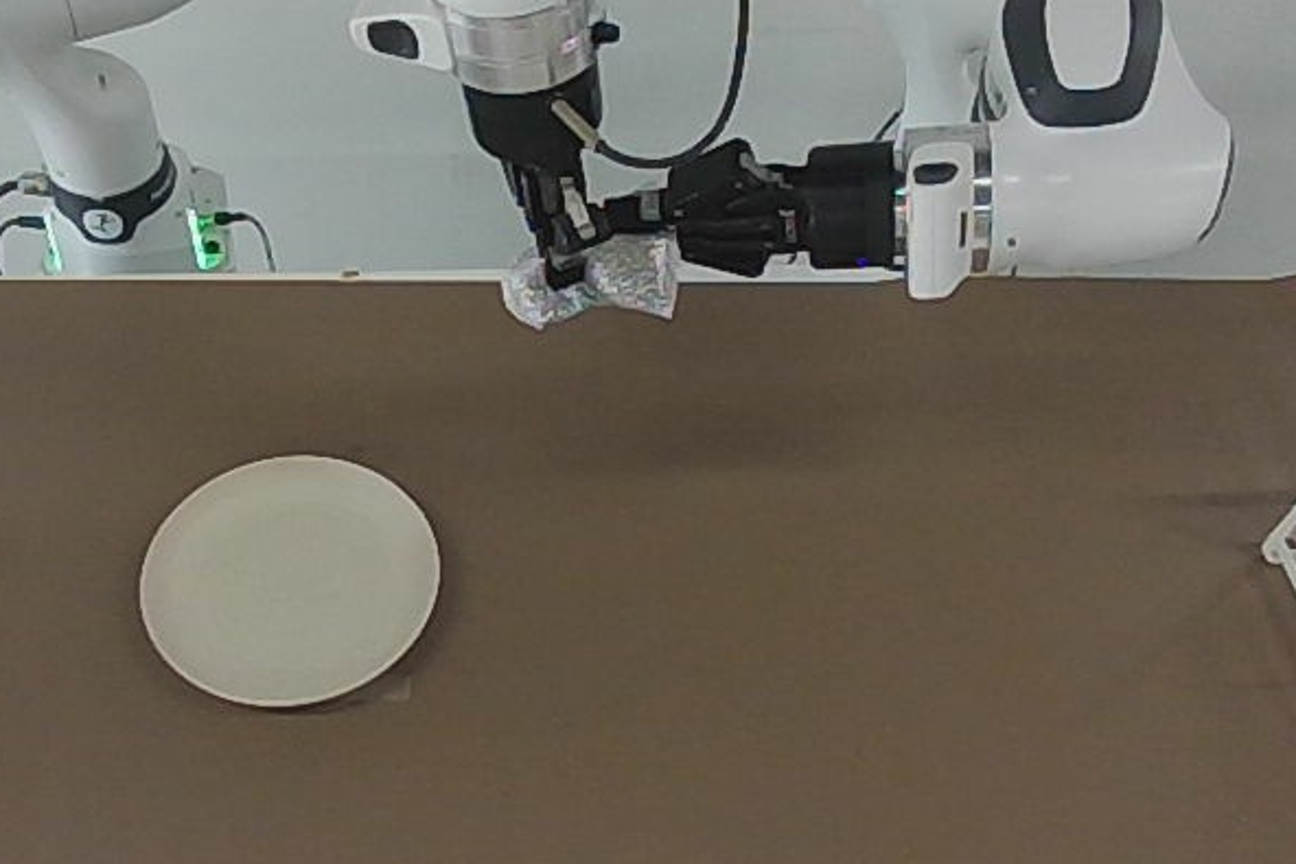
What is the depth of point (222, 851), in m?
0.921
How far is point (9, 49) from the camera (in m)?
1.108
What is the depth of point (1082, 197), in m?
0.744
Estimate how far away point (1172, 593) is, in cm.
105.6
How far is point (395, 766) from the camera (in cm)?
96.0
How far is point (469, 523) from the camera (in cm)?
108.6
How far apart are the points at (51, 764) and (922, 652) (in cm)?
64.7
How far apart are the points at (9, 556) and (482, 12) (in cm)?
62.6
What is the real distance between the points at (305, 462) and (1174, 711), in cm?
69.1
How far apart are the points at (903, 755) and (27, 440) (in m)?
0.750
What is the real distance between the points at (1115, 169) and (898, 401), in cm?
44.2
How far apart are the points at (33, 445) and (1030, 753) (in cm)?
82.6
